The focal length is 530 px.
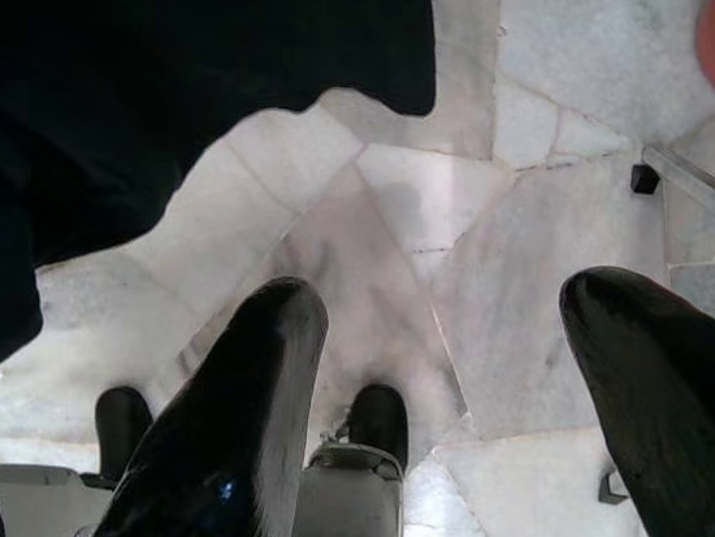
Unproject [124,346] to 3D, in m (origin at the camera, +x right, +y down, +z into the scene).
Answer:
(-0.297, 0.099, 0.669)

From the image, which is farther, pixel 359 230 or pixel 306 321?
pixel 359 230

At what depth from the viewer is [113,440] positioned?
2.035 feet

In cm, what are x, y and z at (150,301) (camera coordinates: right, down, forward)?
(-26.4, 4.1, 67.0)

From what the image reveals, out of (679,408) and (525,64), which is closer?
(679,408)

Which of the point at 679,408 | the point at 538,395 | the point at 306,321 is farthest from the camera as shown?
the point at 538,395

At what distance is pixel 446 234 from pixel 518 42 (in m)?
0.26

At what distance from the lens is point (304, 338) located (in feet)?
0.28

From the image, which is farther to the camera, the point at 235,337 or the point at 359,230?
the point at 359,230

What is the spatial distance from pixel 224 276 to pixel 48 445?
31.5 cm

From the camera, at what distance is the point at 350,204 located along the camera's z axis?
659 mm

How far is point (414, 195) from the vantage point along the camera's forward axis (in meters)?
0.65

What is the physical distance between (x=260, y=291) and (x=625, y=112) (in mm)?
677

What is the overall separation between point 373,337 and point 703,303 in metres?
0.40

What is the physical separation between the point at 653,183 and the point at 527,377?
28.1 centimetres

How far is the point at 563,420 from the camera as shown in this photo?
62.2 cm

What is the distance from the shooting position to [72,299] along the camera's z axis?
26.72 inches

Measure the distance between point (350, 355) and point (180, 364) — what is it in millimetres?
215

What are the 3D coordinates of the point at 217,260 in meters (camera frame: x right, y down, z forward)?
(-0.177, -0.010, 0.667)

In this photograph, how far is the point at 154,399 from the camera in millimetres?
661

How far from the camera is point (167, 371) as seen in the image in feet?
2.17

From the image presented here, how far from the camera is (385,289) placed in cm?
65.0

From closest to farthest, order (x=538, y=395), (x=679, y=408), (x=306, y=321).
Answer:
(x=679, y=408) < (x=306, y=321) < (x=538, y=395)
